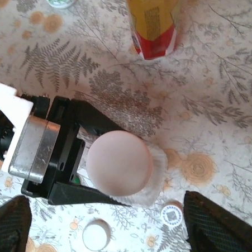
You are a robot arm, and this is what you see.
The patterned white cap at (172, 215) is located 3 centimeters from the end effector's fingertips.
